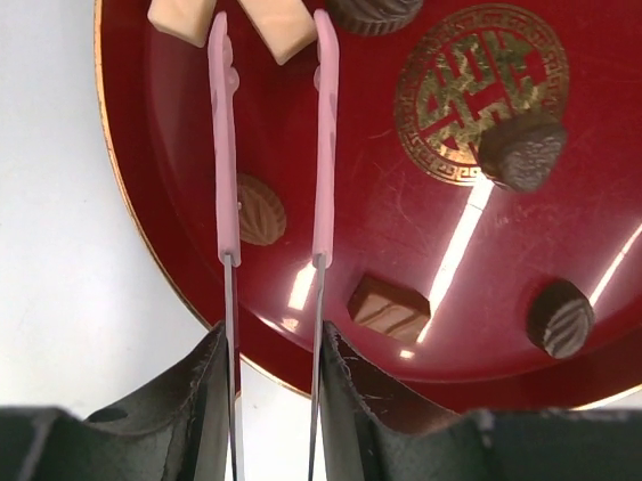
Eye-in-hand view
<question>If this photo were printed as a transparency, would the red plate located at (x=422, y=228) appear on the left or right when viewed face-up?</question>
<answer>right</answer>
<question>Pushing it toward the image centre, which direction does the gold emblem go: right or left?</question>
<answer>left</answer>
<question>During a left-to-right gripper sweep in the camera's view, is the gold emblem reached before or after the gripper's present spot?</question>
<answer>after</answer>
